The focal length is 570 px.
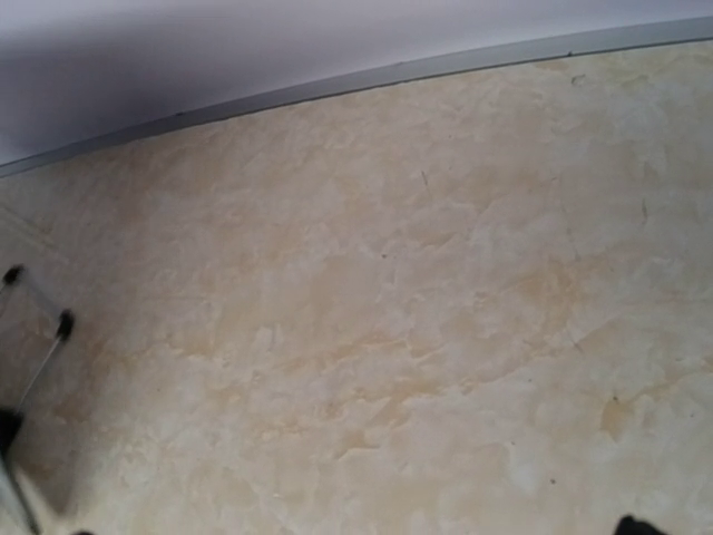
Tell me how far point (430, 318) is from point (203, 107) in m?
0.345

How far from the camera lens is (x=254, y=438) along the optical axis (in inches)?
13.31

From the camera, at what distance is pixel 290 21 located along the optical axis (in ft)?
1.397

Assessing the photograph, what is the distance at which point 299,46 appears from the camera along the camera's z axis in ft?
1.478

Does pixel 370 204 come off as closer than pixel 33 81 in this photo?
Yes

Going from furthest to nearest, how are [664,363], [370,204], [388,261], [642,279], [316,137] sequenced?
[316,137]
[370,204]
[388,261]
[642,279]
[664,363]

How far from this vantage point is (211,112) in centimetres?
52.9

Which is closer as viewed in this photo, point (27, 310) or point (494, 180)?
point (494, 180)

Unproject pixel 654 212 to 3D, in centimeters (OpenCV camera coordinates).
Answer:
(16.5, -3.0, 28.7)

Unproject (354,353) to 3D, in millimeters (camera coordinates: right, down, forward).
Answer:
(2, 51, 333)

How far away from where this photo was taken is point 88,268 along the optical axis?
49.4 cm

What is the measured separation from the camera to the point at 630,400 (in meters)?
0.255

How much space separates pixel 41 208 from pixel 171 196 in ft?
0.717

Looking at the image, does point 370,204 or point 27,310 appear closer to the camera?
point 370,204

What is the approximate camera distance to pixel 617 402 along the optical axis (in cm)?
25.7

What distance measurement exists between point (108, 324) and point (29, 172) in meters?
0.328

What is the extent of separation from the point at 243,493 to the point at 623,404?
21.9 cm

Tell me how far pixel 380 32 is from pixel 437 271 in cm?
20.8

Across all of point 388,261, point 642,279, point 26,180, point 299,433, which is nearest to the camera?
point 642,279

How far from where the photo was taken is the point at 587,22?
1.217 ft

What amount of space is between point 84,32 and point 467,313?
41.6 centimetres

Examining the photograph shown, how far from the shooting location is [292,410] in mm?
335

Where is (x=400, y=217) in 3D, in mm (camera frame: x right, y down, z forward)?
(32, -32, 361)
